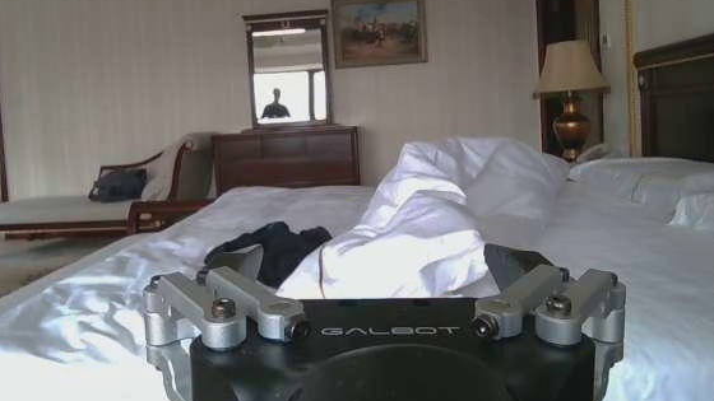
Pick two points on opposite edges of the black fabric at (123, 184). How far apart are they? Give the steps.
Real size ≈ 41.3 cm
Opposite edges: (92, 188), (146, 182)
Apparent size = √((146 − 92)² + (188 − 182)²) = 54 px
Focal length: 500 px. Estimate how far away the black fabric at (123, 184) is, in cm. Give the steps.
Depth = focal length × real size ÷ apparent size = 500 × 41.3 ÷ 54 = 382.4 cm
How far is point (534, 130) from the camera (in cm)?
427.5
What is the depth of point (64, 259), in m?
3.723
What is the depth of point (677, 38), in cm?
227.3
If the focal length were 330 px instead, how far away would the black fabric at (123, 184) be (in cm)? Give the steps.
Depth = focal length × real size ÷ apparent size = 330 × 41.3 ÷ 54 = 252.4 cm
